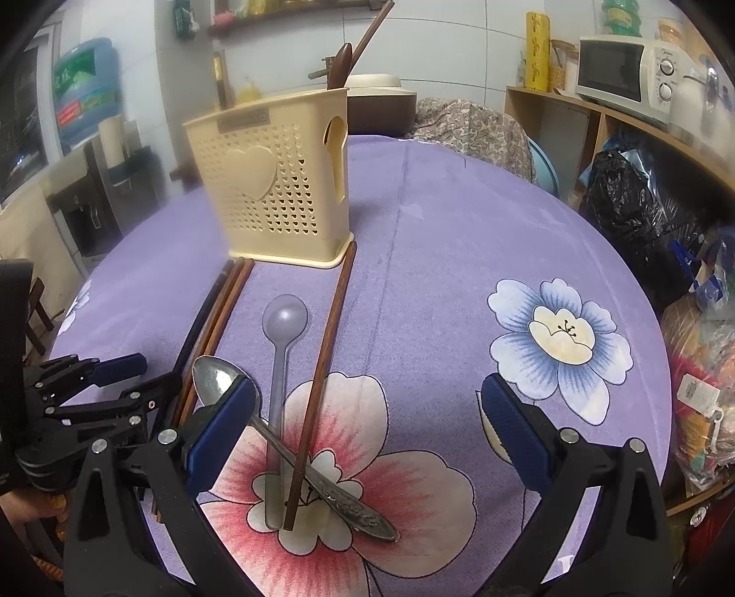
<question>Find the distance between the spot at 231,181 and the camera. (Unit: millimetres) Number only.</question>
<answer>212</answer>
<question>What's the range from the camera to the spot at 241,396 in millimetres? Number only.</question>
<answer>95</answer>
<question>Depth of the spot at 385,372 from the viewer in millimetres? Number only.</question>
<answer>178</answer>
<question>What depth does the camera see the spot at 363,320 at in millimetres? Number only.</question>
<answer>212</answer>
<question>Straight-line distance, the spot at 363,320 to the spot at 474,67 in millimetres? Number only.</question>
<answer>1245</answer>
